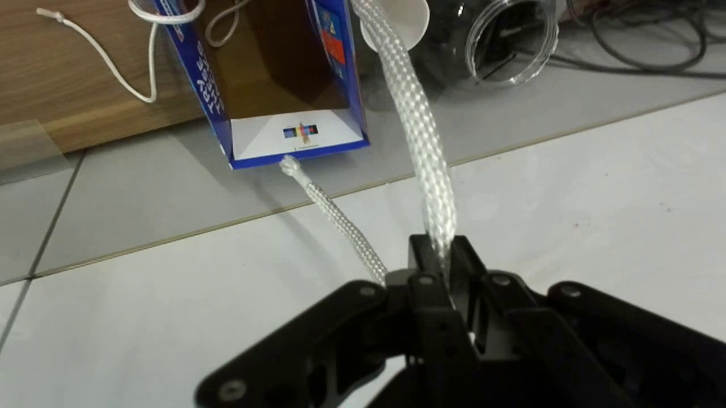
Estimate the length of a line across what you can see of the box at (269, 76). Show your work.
True size: about 16.3 cm
Opposite edges: (194, 89), (355, 63)
Apparent size = sqrt((355 - 194)^2 + (89 - 63)^2) = 163 px
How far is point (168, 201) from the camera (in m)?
0.57
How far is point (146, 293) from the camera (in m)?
0.47
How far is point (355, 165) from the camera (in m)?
0.58
